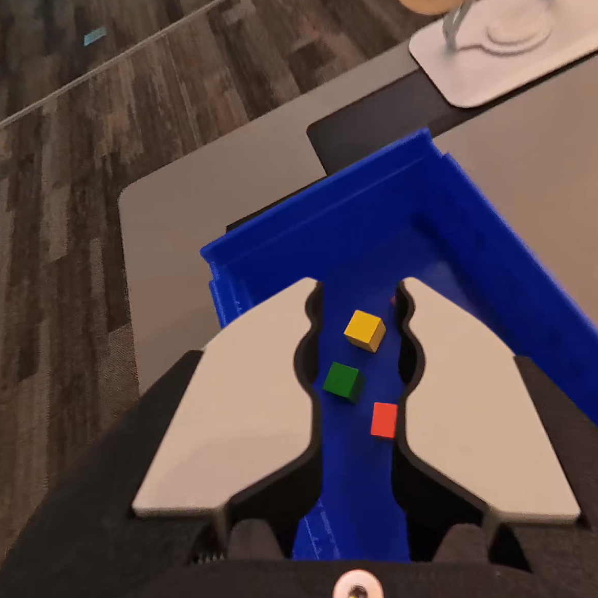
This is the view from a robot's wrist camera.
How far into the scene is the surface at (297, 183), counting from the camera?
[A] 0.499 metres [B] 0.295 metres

[A] 0.499 metres

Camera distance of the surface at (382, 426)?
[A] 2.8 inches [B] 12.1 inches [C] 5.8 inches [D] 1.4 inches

[B] 12.1 inches

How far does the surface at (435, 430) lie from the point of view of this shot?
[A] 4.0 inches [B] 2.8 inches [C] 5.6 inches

[B] 2.8 inches

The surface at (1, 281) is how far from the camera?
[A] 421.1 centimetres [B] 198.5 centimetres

[B] 198.5 centimetres

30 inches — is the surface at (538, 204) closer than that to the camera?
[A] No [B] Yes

[B] Yes

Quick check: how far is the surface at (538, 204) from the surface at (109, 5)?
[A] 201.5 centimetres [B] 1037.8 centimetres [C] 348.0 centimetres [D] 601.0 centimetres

[C] 348.0 centimetres

